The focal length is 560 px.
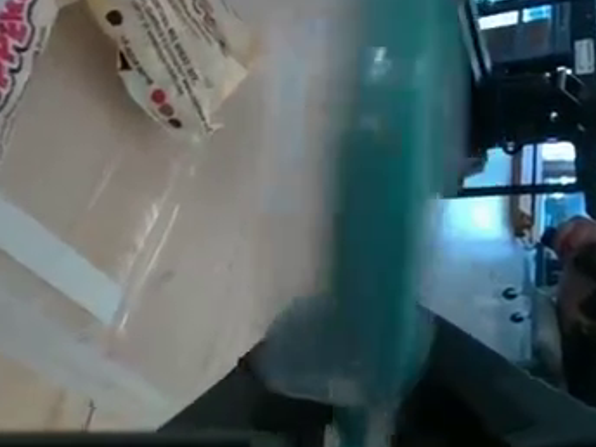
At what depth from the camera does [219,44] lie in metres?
0.225

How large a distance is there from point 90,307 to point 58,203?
0.108 feet

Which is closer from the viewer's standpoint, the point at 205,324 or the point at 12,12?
the point at 12,12

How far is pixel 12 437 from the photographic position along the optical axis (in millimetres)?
35

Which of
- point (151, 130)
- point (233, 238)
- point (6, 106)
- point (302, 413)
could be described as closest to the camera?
point (302, 413)

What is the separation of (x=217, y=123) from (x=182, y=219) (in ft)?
0.144

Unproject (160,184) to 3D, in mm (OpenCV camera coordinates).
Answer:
(-48, -13, 195)

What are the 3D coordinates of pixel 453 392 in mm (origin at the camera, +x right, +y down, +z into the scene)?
(19, 21, 68)

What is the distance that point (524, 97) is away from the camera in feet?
2.247

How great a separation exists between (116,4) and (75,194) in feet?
0.204

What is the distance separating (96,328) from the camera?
16.9cm

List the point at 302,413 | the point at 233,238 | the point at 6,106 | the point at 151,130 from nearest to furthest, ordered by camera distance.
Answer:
the point at 302,413, the point at 6,106, the point at 151,130, the point at 233,238

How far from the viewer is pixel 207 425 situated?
0.058 m

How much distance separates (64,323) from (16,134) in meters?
0.054

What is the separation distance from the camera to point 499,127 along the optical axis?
0.708 m

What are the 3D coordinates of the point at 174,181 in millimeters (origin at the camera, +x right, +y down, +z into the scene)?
(-44, -15, 202)

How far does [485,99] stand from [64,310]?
643 mm

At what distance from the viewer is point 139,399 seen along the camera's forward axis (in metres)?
0.186

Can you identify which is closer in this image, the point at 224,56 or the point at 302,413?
the point at 302,413

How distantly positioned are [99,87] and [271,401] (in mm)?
136

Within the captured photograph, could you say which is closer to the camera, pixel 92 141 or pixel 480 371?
pixel 480 371

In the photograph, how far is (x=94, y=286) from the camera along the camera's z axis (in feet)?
0.554

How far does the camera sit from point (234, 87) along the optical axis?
0.235 meters
